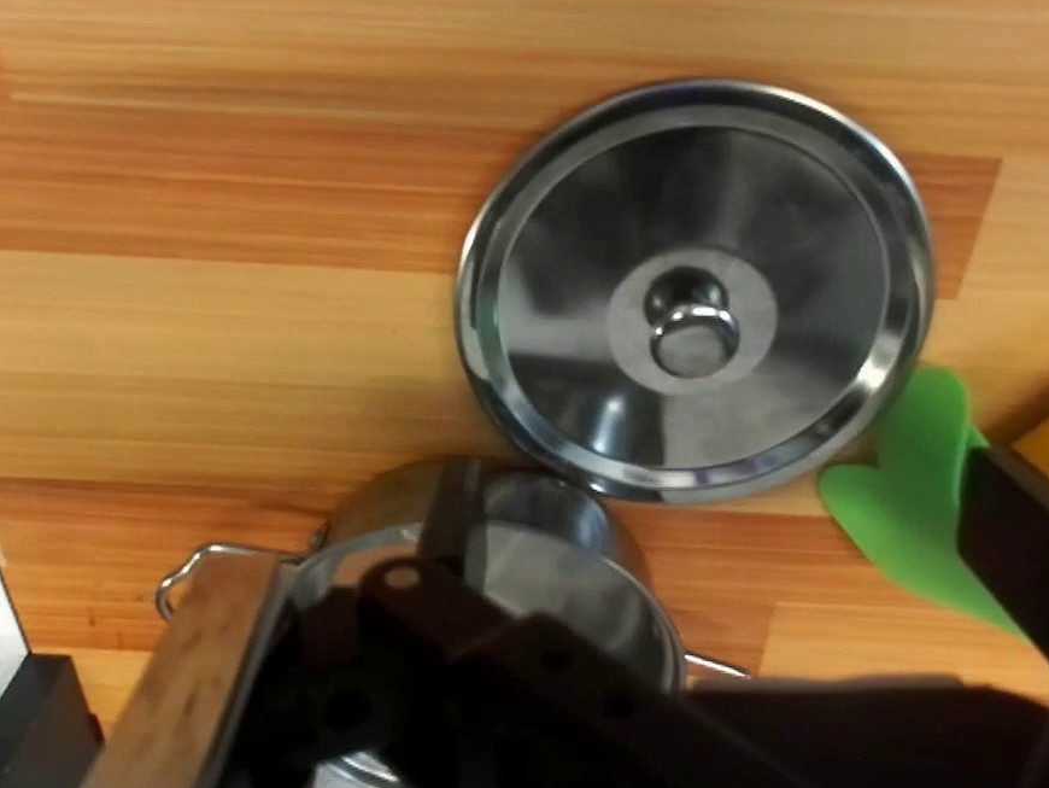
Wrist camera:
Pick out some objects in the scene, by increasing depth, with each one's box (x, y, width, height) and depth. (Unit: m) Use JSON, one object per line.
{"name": "silver metal pot lid", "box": [456, 81, 478, 421], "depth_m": 0.183}
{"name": "green spatula", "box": [817, 368, 203, 267], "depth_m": 0.196}

